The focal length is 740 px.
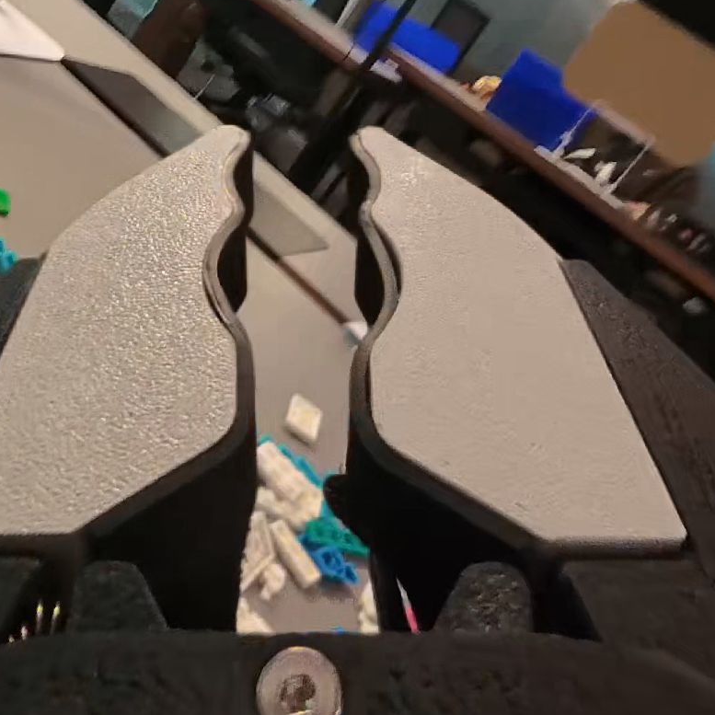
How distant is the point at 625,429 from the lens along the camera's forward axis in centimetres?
7.8

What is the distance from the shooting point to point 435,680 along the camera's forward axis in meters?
0.057

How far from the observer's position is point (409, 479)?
73 mm

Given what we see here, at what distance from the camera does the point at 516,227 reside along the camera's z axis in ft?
0.325

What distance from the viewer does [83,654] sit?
5.6cm

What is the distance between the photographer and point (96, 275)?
3.45 inches

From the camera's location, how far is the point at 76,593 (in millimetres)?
63

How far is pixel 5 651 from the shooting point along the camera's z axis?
0.056 meters

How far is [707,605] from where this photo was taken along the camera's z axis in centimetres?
6.7
